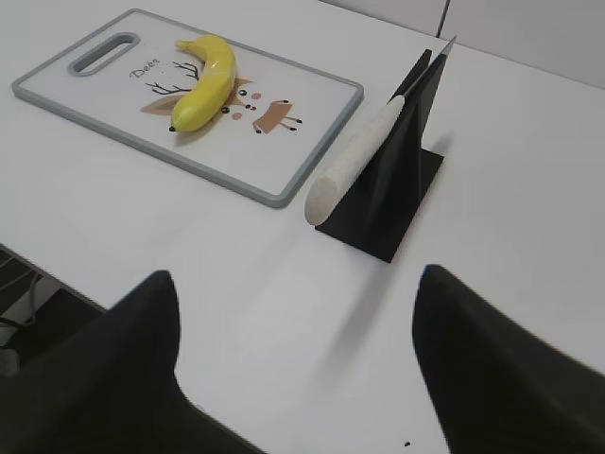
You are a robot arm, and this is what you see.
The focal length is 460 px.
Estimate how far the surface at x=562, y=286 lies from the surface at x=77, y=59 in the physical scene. Around 60.0 centimeters.
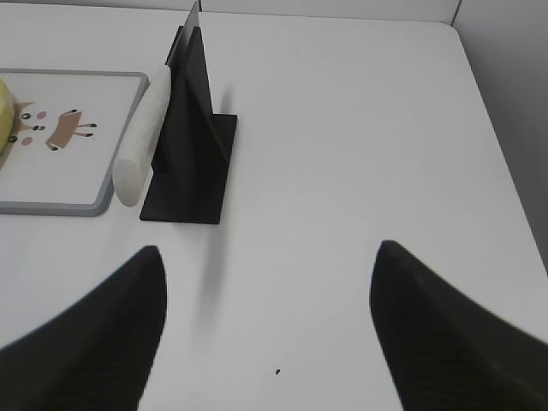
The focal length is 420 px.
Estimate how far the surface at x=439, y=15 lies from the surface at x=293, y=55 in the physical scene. Around 24.7 centimeters.
